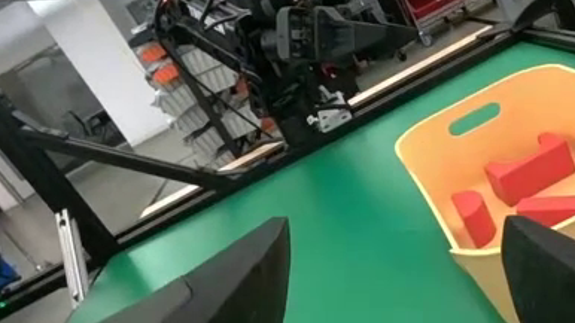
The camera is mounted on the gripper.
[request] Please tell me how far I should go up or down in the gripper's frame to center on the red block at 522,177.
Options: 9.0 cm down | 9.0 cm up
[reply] 9.0 cm down
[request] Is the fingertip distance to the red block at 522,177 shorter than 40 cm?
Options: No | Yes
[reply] Yes
